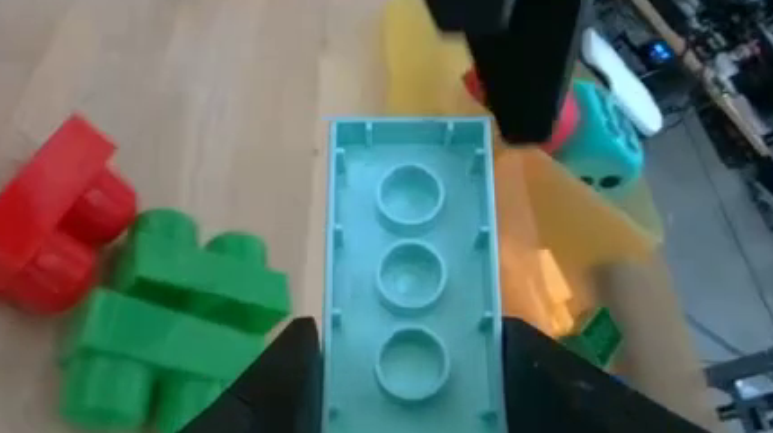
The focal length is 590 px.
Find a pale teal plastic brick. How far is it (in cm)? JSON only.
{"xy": [412, 311], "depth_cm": 10.2}
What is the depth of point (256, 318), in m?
0.228
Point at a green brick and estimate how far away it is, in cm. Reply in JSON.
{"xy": [216, 284], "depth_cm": 21.3}
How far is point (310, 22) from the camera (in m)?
0.391
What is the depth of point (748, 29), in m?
2.932
